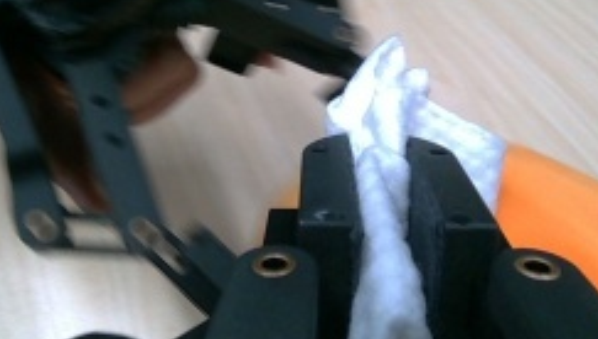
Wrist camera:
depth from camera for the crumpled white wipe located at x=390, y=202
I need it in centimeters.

roughly 9.1 centimeters

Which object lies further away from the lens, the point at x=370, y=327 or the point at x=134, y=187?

the point at x=134, y=187

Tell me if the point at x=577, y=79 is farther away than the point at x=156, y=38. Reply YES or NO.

YES

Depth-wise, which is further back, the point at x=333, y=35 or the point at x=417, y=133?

the point at x=333, y=35

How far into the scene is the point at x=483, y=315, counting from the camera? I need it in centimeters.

roughly 7.1 centimeters

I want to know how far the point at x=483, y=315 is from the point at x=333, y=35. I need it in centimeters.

roughly 10.1 centimeters

